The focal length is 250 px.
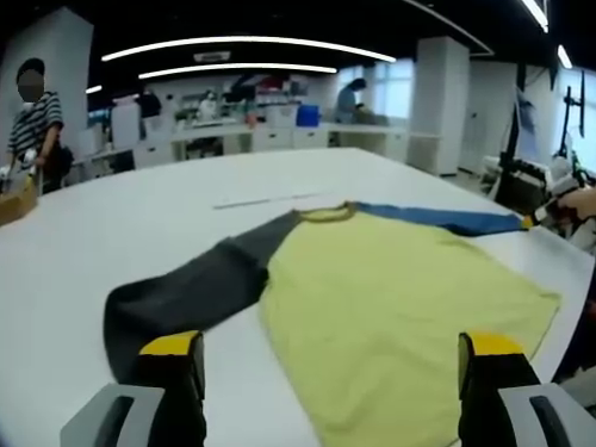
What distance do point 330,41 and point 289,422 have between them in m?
5.550

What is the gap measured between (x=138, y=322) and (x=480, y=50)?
529.8 cm

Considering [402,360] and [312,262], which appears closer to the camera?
[402,360]

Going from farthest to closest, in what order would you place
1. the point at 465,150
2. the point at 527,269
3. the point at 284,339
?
the point at 465,150 → the point at 527,269 → the point at 284,339

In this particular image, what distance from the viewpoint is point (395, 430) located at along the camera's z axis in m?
0.128

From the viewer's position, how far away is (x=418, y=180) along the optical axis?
0.747 m

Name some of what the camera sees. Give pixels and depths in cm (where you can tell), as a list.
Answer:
- dark grey sleeve [194, 287]: 28.4 cm
- garment [391, 329]: 22.4 cm
- pale strip [266, 199]: 56.9 cm
- white bench [35, 295]
- blue sleeve [444, 218]: 45.7 cm

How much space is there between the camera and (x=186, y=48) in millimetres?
3900

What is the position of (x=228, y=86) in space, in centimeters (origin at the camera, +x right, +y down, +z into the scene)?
(-163.4, -303.0, 490.6)

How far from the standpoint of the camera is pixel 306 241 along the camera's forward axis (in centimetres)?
39.0

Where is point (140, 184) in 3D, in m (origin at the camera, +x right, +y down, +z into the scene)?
(-0.567, -0.140, 0.766)

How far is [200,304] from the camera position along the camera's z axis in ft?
0.847

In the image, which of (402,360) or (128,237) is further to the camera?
(128,237)

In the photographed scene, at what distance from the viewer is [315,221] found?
45.6cm

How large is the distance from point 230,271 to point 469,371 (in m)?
0.296

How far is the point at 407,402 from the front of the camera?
0.149 meters

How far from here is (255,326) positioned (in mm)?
238

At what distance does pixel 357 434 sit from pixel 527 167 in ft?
2.702
